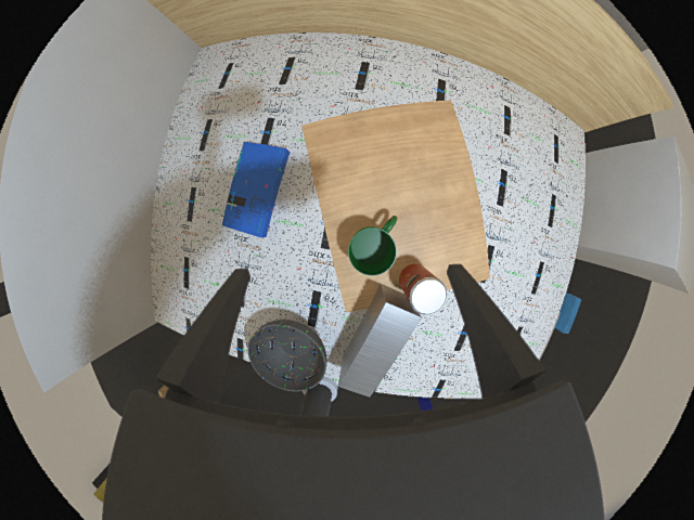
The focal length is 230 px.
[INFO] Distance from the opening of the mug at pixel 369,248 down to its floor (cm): 8.8
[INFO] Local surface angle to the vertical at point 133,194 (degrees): 0
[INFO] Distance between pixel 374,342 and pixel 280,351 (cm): 26.4
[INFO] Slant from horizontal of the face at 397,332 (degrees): 0
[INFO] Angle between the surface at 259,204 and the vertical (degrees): 90
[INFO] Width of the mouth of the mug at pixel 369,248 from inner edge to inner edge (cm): 7.9
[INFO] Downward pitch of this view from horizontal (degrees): 79
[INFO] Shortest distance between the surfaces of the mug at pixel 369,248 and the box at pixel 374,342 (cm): 4.2
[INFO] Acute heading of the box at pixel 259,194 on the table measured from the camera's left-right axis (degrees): 73
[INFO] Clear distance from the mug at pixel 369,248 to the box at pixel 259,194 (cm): 18.1
